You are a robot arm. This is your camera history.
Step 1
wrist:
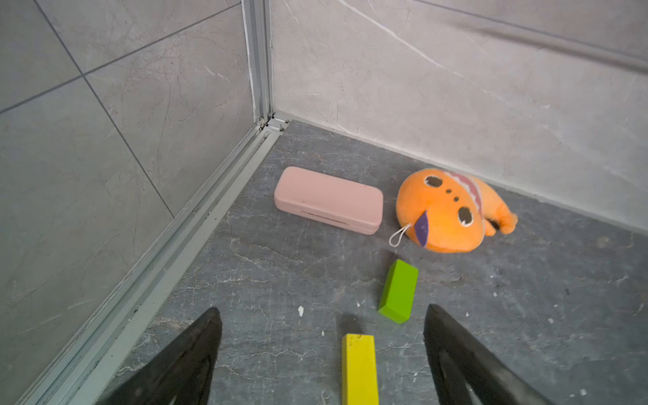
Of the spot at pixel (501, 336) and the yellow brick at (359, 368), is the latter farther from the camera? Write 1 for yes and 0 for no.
0
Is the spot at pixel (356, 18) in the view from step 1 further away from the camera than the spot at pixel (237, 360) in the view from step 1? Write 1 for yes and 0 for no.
1
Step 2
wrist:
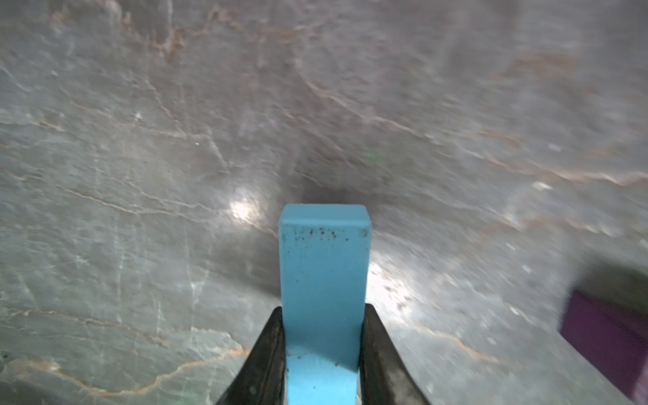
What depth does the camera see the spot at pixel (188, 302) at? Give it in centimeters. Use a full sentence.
The spot at pixel (188, 302) lies at roughly 10.4 centimetres from the camera.
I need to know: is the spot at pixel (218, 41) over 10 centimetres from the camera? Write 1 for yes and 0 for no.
0
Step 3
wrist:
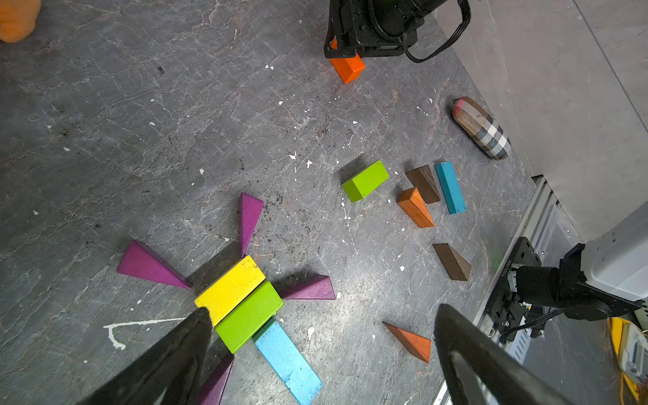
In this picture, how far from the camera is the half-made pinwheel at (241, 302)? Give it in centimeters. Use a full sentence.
The scene depth at the half-made pinwheel at (241, 302) is 21.9 centimetres.
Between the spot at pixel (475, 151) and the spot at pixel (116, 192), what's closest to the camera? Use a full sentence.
In this photo, of the spot at pixel (475, 151) and the spot at pixel (116, 192), the one closer to the camera is the spot at pixel (116, 192).
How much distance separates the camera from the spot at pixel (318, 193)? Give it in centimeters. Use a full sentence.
In camera coordinates, the spot at pixel (318, 193) has a depth of 30.8 centimetres.
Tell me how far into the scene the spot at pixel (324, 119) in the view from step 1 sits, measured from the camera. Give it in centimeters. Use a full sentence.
The spot at pixel (324, 119) in the view from step 1 appears at a camera distance of 49.4 centimetres.
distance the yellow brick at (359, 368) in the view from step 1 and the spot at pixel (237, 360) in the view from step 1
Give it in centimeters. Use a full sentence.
Measured in 3D, the distance from the yellow brick at (359, 368) in the view from step 1 to the spot at pixel (237, 360) in the view from step 1 is 12.4 centimetres.
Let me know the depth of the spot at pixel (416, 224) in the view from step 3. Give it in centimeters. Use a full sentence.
From where the picture was taken, the spot at pixel (416, 224) in the view from step 3 is about 36.9 centimetres away.
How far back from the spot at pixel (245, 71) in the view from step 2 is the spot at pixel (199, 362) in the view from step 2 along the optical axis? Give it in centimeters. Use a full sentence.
Compared with the spot at pixel (245, 71) in the view from step 2, the spot at pixel (199, 362) in the view from step 2 is farther from the lens by 3.7 centimetres.
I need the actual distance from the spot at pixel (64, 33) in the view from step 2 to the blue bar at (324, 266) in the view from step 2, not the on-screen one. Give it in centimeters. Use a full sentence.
The spot at pixel (64, 33) in the view from step 2 and the blue bar at (324, 266) in the view from step 2 sit about 11.3 centimetres from each other.
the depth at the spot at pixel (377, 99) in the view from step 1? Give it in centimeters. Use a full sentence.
Along the camera's viewing axis, the spot at pixel (377, 99) in the view from step 1 is 43.1 centimetres out.
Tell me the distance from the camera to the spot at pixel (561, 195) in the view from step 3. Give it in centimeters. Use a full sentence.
The range from the camera to the spot at pixel (561, 195) in the view from step 3 is 58.4 centimetres.
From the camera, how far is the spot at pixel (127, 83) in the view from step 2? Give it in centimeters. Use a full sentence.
The distance between the lens and the spot at pixel (127, 83) in the view from step 2 is 7.9 centimetres.
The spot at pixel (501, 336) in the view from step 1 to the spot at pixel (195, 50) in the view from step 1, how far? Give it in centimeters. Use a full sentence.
The vector from the spot at pixel (501, 336) in the view from step 1 to the spot at pixel (195, 50) in the view from step 1 has a length of 52.2 centimetres.
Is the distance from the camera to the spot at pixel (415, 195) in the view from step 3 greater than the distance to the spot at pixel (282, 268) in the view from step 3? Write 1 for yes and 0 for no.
1
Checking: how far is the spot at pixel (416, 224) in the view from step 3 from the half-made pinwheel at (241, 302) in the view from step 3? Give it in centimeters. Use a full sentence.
The distance separating the spot at pixel (416, 224) in the view from step 3 and the half-made pinwheel at (241, 302) in the view from step 3 is roughly 28.1 centimetres.
